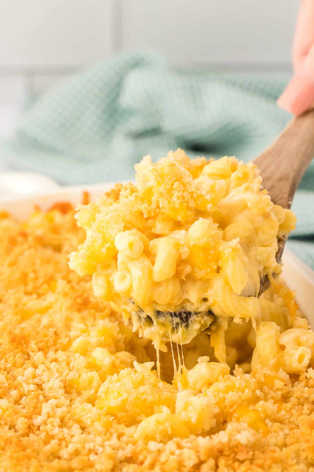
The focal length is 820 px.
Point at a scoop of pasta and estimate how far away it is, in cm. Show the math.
Location: (182, 245)
Edge pixels: (79, 273), (290, 211)
Size in the image = √((290 − 79)² + (273 − 211)²) = 220 px
True size ≈ 10.0 cm
Distance = focal length × true size / size in the image = 820 × 10.0 / 220 = 37.3 cm
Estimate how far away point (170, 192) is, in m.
0.371
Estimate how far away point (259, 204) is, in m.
0.375
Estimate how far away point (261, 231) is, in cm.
38.0
